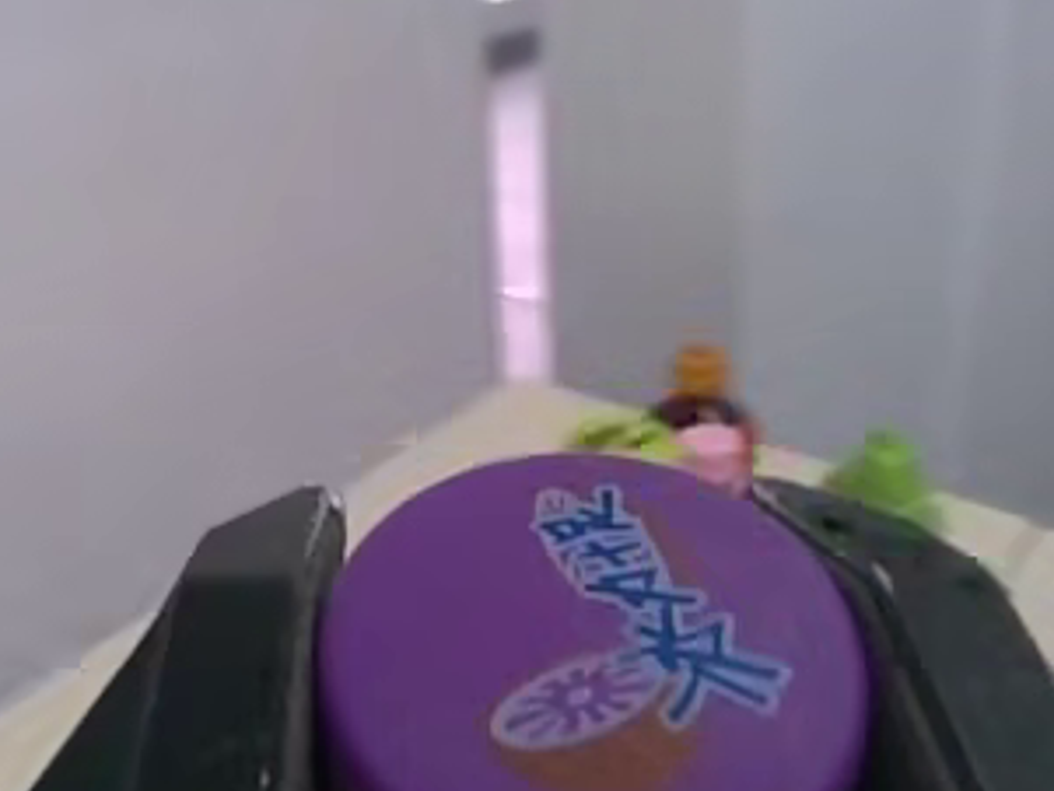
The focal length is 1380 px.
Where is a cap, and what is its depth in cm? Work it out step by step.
Pixel: (593, 694)
Edges: (327, 757), (859, 757)
Size in the image = 859 - 327 = 532 px
Actual size: about 2.7 cm
Depth = focal length * actual size / size in the image = 1380 * 2.7 / 532 = 7.0 cm
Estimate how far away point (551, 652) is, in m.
0.075
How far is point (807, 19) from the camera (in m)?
0.932
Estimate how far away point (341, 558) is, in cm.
9.1
